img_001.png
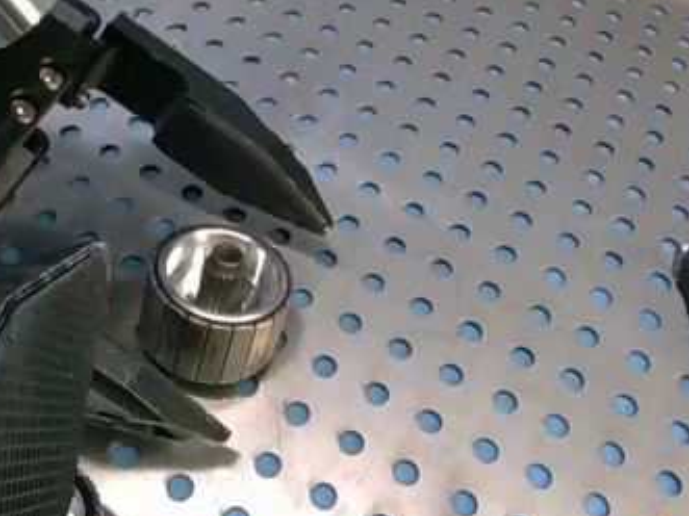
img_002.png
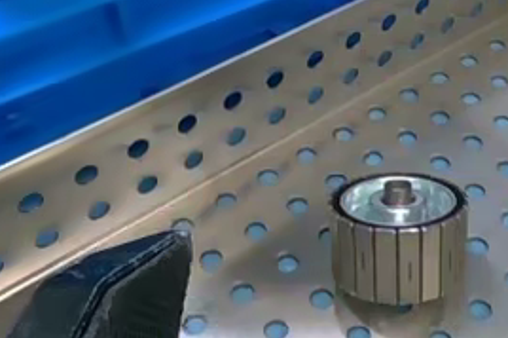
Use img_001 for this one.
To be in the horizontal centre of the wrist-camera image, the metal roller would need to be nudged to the right.
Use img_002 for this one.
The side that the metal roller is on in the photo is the right.
